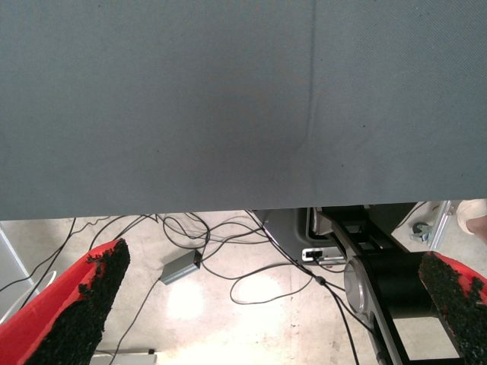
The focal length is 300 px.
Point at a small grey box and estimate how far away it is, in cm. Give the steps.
Pixel: (188, 262)
Opposite edges: (160, 277), (201, 257)
Apparent size = √((201 - 160)² + (277 - 257)²) = 46 px
Physical size ≈ 21.9 cm
Depth = focal length × physical size / apparent size = 300 × 21.9 / 46 = 142.8 cm
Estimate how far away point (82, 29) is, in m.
0.196
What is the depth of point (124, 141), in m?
0.238
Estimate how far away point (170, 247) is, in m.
1.389
